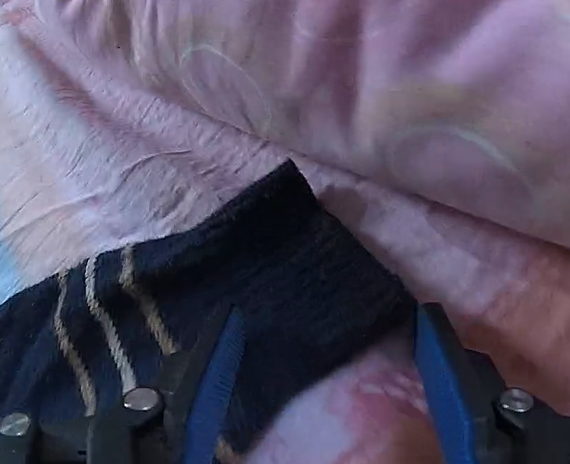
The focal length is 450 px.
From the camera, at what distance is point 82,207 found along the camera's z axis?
184 mm

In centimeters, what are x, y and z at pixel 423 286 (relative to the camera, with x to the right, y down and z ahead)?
(4.2, 1.7, 12.9)

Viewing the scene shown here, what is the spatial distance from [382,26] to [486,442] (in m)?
0.093

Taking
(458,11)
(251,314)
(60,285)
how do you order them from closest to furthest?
(458,11), (251,314), (60,285)

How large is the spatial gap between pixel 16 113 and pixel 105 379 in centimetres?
19.1

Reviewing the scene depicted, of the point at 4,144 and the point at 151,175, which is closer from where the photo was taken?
the point at 151,175

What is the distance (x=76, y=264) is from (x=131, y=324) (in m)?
0.044

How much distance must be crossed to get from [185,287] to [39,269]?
0.078 meters

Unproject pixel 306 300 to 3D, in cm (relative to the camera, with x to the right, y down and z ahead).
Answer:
(0.6, 2.1, 13.4)

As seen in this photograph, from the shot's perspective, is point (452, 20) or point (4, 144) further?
point (4, 144)

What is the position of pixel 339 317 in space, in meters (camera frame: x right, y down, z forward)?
(0.016, 0.025, 0.127)

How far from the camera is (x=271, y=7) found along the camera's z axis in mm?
111

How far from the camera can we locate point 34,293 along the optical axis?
16.6cm

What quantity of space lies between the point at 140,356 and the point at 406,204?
0.104m

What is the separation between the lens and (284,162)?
0.504 ft

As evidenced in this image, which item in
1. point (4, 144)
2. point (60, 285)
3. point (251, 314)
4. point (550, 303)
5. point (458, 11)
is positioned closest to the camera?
point (458, 11)

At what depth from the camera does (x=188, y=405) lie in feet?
0.257

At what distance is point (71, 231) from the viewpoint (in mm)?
179

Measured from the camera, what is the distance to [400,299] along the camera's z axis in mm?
123

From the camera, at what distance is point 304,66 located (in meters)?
0.118

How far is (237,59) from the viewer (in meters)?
0.131

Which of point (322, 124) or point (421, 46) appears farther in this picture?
point (322, 124)

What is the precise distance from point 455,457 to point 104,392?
118 millimetres
